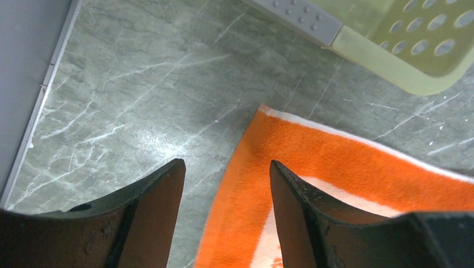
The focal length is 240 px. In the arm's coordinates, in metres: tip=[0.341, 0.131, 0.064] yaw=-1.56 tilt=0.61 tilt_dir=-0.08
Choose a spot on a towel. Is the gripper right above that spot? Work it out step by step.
Towel: at (389, 184)
Spot straight below the gripper: (225, 137)
Gap right in the image ≈ 0.154 m
Gap up in the image ≈ -0.047 m
Image right, in the arm's axes = (cos(yaw), sin(yaw)) = (cos(-1.56), sin(-1.56)) = (0.011, -1.000)
Image up, in the arm's axes = (-sin(yaw), cos(yaw)) = (1.000, 0.011)
Move = gap right × image right + gap up × image up = 0.154 × (0.011, -1.000) + (-0.047) × (1.000, 0.011) = (-0.045, -0.155) m
Target = tip + move = (0.341, 0.131) + (-0.045, -0.155) = (0.296, -0.024) m
Length of the move = √((-0.045)² + (-0.155)²) = 0.161 m
Lined up (within 0.02 m)? 0.161 ≥ 0.02, so no
